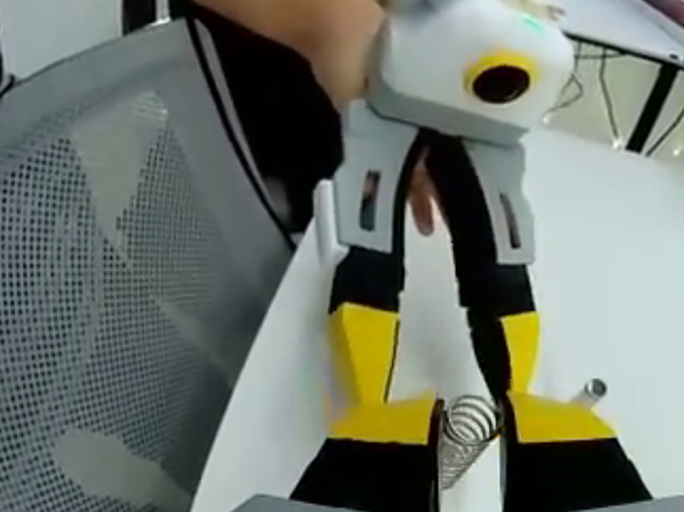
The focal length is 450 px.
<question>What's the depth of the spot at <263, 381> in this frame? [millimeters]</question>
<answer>around 260 mm</answer>
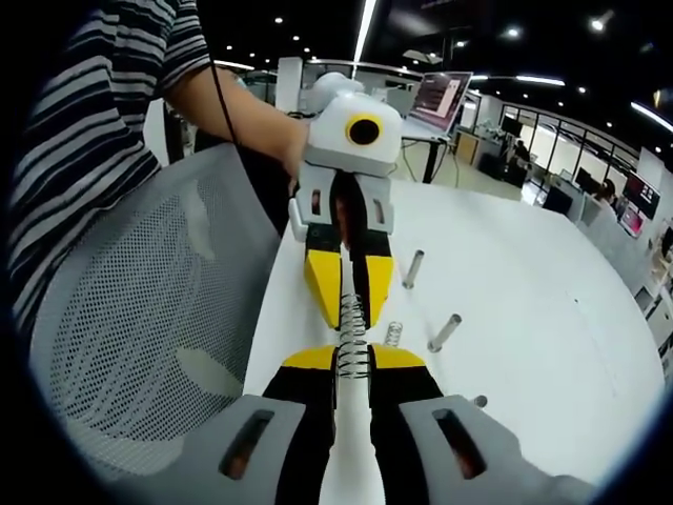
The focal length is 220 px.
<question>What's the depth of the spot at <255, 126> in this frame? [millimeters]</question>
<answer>around 236 mm</answer>
